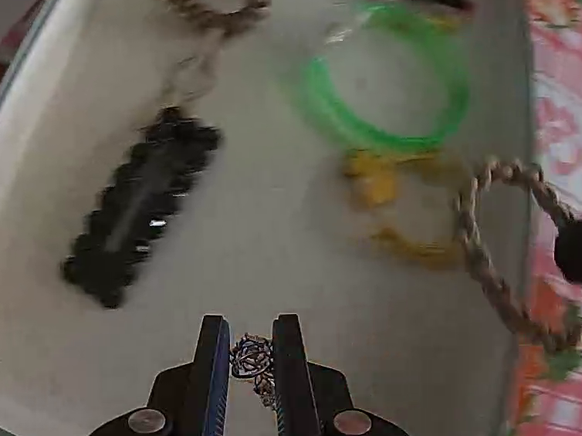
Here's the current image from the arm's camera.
From where the picture was taken, the black hair clip near (x=146, y=190) is about 7 inches away.
The real-world length of the black hair clip near (x=146, y=190) comes to approximately 3 inches.
The black hair clip near (x=146, y=190) measures 1 inch across.
